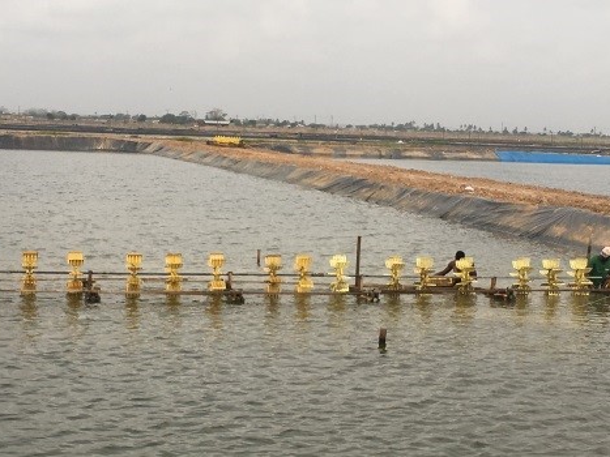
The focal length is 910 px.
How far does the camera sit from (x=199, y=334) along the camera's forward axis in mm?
27715

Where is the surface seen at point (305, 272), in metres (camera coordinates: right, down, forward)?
(0.00, 1.62, 33.50)

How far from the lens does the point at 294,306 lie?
32479 mm

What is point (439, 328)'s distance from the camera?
29627mm

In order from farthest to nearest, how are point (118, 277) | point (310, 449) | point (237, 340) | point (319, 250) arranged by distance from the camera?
1. point (319, 250)
2. point (118, 277)
3. point (237, 340)
4. point (310, 449)

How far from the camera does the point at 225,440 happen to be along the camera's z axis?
61.1 feet

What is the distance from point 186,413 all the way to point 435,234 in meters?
39.7

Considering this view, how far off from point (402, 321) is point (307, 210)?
4157cm

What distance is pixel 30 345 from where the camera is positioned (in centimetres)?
2574

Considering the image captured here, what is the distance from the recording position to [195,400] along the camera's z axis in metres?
21.1

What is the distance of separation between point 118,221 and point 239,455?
1754 inches

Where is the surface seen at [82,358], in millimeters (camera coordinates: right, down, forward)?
(-5949, 3486, 24557)

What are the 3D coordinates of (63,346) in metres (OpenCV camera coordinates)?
(-6.78, 3.32, 25.73)

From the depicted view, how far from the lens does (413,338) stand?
28043 millimetres

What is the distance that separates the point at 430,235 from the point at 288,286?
21.7 m

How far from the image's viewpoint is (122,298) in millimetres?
32665

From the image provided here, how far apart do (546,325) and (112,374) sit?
1509 cm

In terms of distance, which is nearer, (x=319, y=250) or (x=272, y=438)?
(x=272, y=438)

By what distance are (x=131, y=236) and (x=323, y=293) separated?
73.1 feet

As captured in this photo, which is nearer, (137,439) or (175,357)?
(137,439)

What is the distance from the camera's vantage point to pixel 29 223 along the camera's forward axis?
57367 millimetres

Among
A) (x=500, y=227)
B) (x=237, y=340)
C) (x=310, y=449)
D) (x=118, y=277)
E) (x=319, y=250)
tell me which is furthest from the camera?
(x=500, y=227)

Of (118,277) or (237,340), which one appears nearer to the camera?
(237,340)
